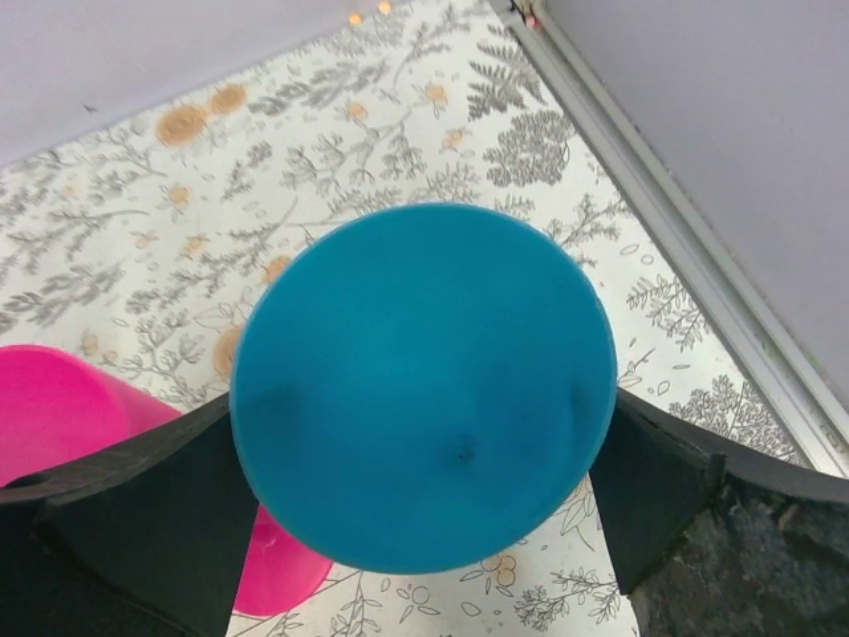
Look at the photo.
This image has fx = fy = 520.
Question: Sideways move to line up with the pink bowl at [66, 410], please. Use inches.
Answer: left 3.8

Question: State the distance between the gripper fingertips and the blue bowl at [422, 397]. Use inches. Just the number.
Answer: 0.6

